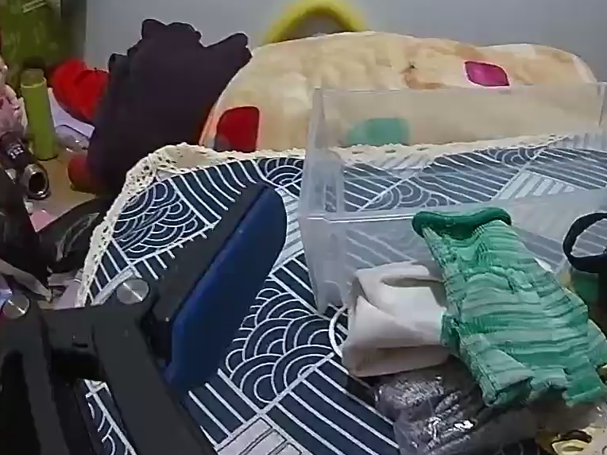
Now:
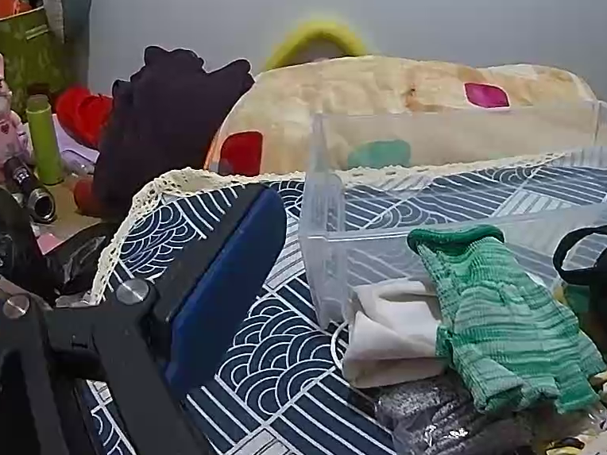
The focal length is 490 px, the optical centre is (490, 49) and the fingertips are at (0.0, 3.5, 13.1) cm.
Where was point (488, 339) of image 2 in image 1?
[497, 329]
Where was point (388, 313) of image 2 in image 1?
[390, 299]
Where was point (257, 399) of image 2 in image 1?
[252, 386]
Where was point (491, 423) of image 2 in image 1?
[497, 415]
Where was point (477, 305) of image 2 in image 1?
[484, 292]
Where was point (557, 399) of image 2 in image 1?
[565, 391]
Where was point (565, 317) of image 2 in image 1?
[574, 305]
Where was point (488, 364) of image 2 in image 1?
[497, 356]
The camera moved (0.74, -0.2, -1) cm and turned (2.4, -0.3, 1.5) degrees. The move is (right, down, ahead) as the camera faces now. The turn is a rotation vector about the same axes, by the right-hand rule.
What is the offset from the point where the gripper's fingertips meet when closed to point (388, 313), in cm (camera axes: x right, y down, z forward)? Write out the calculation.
Match in image 1: (390, 299)
Lens distortion: too large to triangulate
Depth ≈ 20.5 cm
Right of the camera ≈ -4.9 cm
Down from the camera ≈ 12.6 cm
From the fingertips = (right, down, depth) − fingertips = (-4.9, 12.6, 20.5) − (0.0, 3.5, 13.1) = (-4.9, 9.1, 7.4) cm
Between the fingers? no
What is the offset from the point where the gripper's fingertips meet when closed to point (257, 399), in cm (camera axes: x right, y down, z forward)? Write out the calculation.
Match in image 1: (252, 386)
Lens distortion: too large to triangulate
Depth ≈ 18.9 cm
Right of the camera ≈ -12.5 cm
Down from the camera ≈ 18.7 cm
From the fingertips = (right, down, depth) − fingertips = (-12.5, 18.7, 18.9) − (0.0, 3.5, 13.1) = (-12.5, 15.2, 5.8) cm
Between the fingers? no
